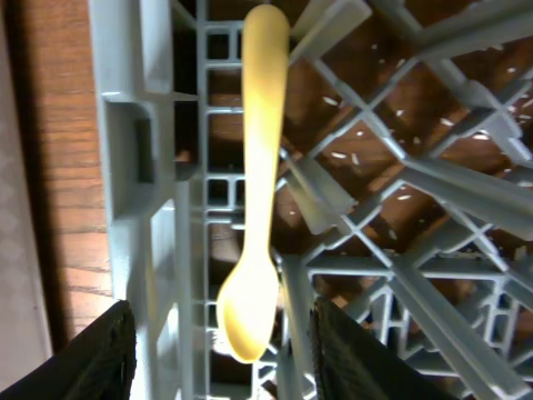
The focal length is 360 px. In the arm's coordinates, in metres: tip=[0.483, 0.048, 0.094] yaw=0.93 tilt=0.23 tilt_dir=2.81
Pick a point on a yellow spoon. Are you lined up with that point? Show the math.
Yellow spoon: pixel (247, 301)
Spot straight below the gripper: (229, 227)
Error right in the picture ≈ 0.010 m
Error up in the picture ≈ -0.028 m
Picture right, in the arm's axes = (cos(yaw), sin(yaw)) = (cos(0.93), sin(0.93)) = (0.598, 0.802)
Picture up, in the arm's axes = (-sin(yaw), cos(yaw)) = (-0.802, 0.598)
Move = error right × picture right + error up × picture up = 0.010 × (0.598, 0.802) + (-0.028) × (-0.802, 0.598) = (0.028, -0.009) m
Goal = tip + move = (0.483, 0.048) + (0.028, -0.009) = (0.511, 0.039) m
Length of the move = √(0.028² + (-0.009)²) = 0.029 m
Lined up (within 0.02 m)? 0.029 ≥ 0.02, so no
